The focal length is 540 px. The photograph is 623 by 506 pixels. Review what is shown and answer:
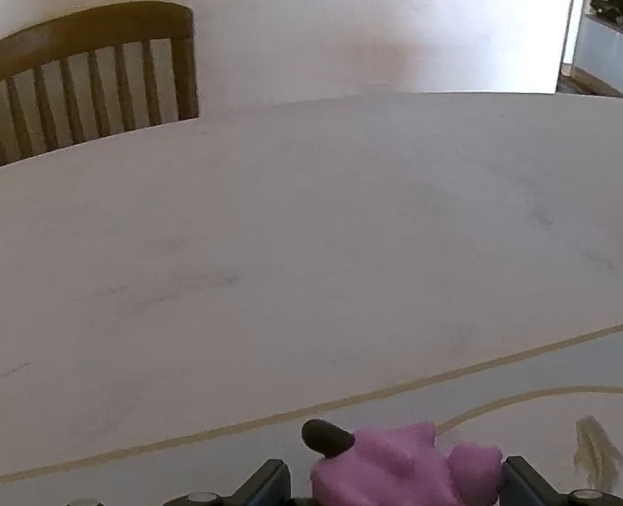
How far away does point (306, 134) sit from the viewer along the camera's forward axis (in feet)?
1.298

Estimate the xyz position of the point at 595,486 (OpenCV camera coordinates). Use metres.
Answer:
(0.105, 0.085, 0.167)

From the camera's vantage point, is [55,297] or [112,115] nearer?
[55,297]

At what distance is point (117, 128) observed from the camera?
976 millimetres

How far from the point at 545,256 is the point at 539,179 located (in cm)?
8.8

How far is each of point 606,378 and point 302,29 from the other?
0.964 metres

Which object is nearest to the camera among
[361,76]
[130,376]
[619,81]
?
[130,376]

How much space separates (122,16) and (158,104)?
18.6 cm

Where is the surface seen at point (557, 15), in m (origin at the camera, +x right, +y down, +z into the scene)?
(0.542, -0.582, 1.091)

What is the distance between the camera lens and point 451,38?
3.577 ft

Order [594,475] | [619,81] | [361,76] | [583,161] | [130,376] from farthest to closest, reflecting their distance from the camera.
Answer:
[619,81] > [361,76] > [583,161] > [130,376] > [594,475]

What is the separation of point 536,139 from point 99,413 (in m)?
0.355

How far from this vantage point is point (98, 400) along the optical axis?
216 mm

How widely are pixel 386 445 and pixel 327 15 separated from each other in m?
1.022

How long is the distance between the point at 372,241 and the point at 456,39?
3.170 feet

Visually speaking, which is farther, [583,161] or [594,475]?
[583,161]

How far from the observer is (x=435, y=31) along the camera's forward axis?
107.5cm

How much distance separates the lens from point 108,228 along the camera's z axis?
318 mm

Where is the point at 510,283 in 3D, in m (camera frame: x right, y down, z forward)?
(0.099, 0.014, 0.259)

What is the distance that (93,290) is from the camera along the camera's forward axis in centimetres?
27.4

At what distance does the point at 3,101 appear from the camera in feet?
2.835

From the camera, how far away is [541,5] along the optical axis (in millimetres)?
1069

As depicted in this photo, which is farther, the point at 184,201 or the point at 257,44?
the point at 257,44
